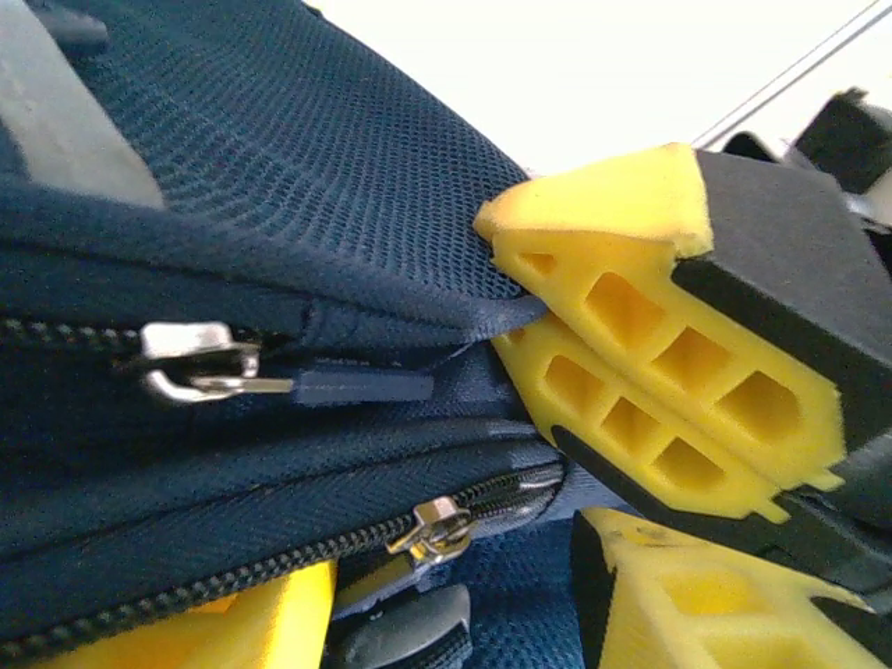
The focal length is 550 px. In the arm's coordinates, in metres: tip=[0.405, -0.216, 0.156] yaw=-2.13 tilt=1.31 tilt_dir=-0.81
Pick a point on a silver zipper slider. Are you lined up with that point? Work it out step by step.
Silver zipper slider: at (435, 530)
Going straight down, the gripper lands at: (446, 538)
Offset right in the picture ≈ -0.006 m
Offset up in the picture ≈ -0.003 m
Picture right, in the arm's axes = (cos(yaw), sin(yaw)) = (cos(-2.13), sin(-2.13)) = (-0.531, -0.848)
Picture up, in the arm's axes = (-sin(yaw), cos(yaw)) = (0.848, -0.531)
Move = offset right × picture right + offset up × picture up = -0.006 × (-0.531, -0.848) + (-0.003) × (0.848, -0.531) = (0.001, 0.007) m
Target = tip + move = (0.405, -0.216) + (0.001, 0.007) = (0.406, -0.209) m
Length of the move = √(0.001² + 0.007²) = 0.007 m
Lined up (within 0.02 m)? 0.007 < 0.02, so yes
